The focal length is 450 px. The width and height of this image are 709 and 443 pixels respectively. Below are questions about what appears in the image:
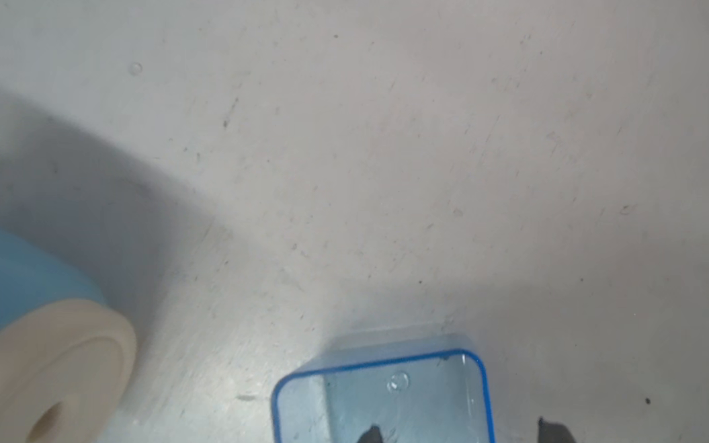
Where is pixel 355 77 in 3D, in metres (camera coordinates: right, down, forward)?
(0.001, -0.039, 0.129)

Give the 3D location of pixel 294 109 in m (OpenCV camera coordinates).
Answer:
(-0.016, -0.030, 0.132)

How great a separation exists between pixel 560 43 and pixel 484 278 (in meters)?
0.068

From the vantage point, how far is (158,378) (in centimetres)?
14.3

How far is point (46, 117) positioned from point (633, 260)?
0.567 ft

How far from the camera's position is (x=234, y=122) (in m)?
0.134

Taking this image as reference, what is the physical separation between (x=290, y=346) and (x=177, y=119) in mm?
69

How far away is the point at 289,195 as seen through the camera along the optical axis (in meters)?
0.134

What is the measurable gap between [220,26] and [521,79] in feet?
0.289

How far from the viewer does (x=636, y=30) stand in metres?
0.117

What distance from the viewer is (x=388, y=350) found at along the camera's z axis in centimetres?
13.4

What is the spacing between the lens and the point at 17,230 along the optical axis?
0.144 metres

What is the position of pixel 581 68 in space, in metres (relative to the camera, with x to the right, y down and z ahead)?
(0.067, -0.042, 0.120)

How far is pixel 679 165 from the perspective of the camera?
11.8cm

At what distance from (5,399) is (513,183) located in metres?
0.124

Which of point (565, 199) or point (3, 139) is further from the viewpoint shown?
point (3, 139)

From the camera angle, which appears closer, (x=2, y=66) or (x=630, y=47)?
(x=630, y=47)

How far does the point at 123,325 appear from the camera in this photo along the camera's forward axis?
125mm

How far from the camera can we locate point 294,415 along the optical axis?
139mm

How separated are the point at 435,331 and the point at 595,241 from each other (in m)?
0.053

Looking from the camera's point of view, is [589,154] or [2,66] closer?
[589,154]
